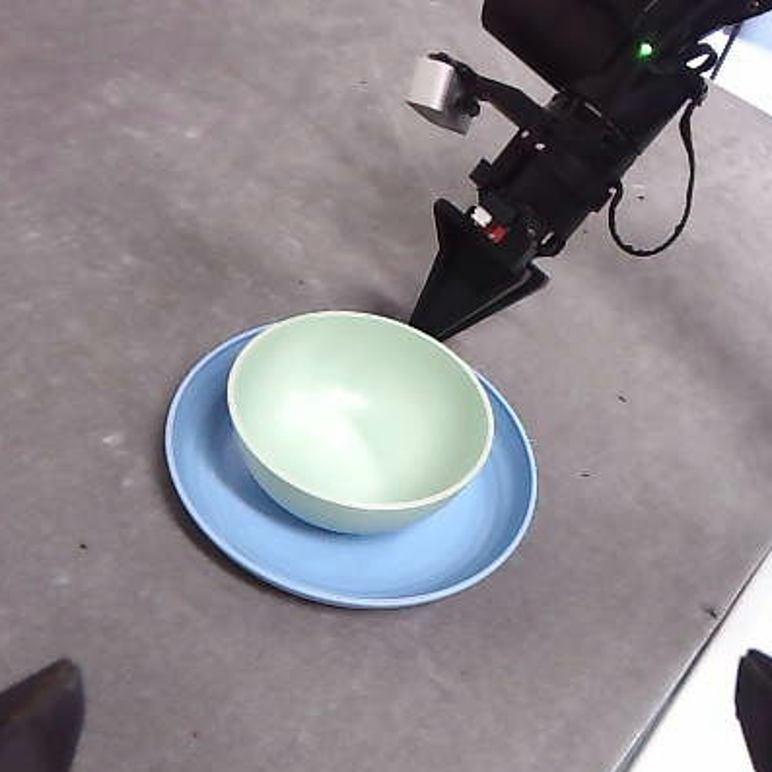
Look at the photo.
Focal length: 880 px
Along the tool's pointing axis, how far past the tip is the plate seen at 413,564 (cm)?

30.3

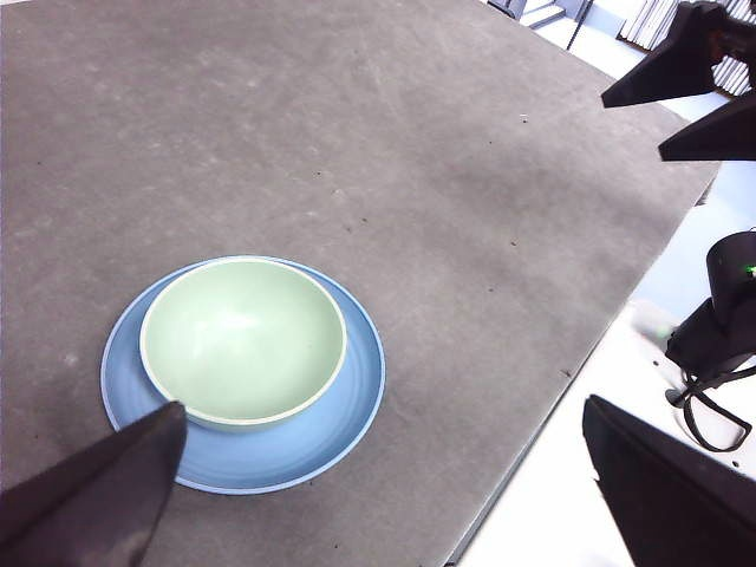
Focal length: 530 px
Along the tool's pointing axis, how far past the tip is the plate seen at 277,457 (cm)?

20.3

